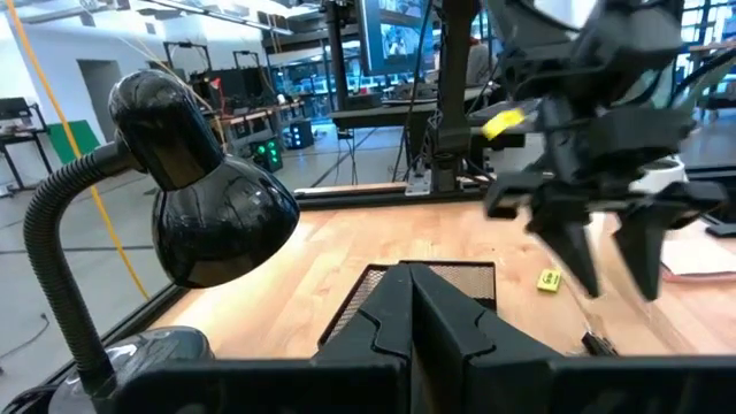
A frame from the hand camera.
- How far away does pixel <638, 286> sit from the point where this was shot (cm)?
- 29.1 centimetres.
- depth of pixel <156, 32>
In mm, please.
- 4786 millimetres.
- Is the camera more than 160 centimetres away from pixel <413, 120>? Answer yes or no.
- No.
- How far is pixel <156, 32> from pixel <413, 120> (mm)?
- 5049 millimetres.
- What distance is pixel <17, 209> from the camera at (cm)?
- 470.9 centimetres.
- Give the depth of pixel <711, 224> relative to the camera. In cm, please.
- 50.9 centimetres.
